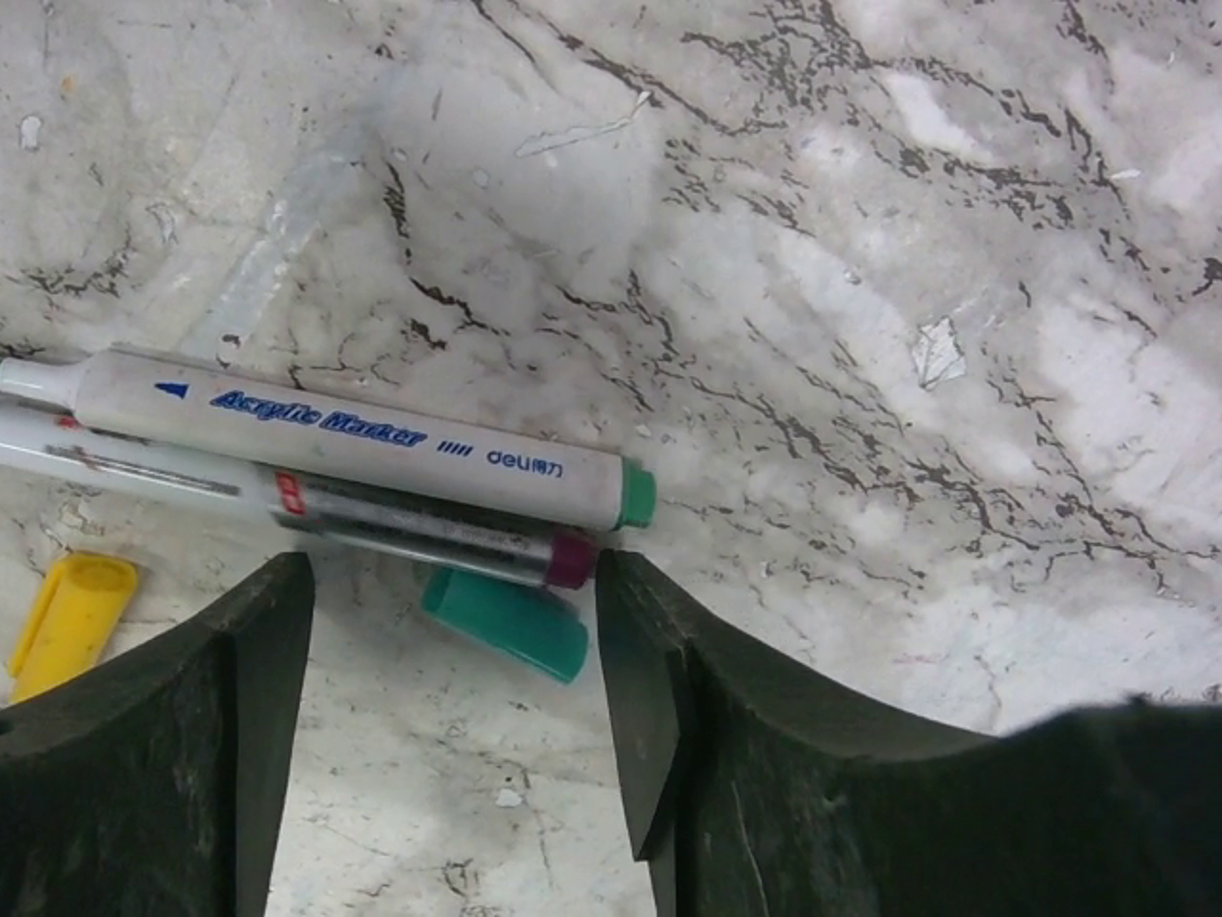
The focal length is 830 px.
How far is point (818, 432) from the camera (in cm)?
14.1
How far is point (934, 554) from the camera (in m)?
0.153
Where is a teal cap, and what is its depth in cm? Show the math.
Pixel: (503, 612)
Edge pixels: (432, 575), (588, 653)
Size in the image = sqrt((588 - 432)^2 + (653 - 575)^2) = 174 px
Physical size ≈ 3.2 cm
Depth = focal length * physical size / size in the image = 830 * 3.2 / 174 = 15.3 cm
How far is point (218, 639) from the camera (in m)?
0.099
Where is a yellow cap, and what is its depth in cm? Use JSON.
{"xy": [86, 591], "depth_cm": 14.2}
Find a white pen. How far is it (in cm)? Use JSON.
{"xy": [514, 549], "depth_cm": 14.0}
